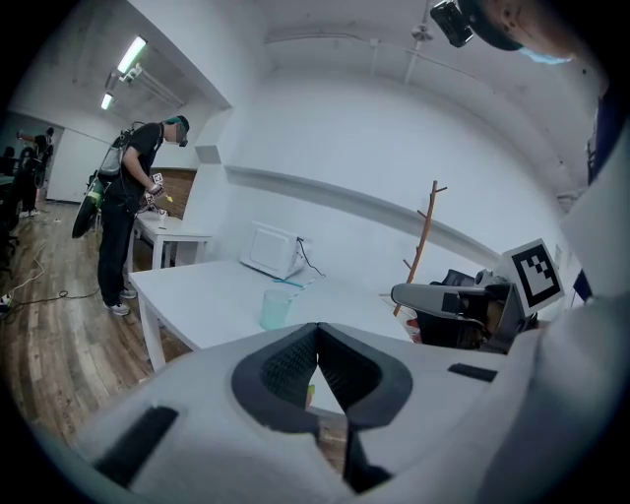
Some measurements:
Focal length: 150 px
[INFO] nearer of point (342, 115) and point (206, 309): point (206, 309)
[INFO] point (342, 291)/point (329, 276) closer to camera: point (342, 291)
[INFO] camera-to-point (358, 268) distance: 1.262 m
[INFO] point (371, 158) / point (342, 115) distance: 0.564 m
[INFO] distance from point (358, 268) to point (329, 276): 0.267 m
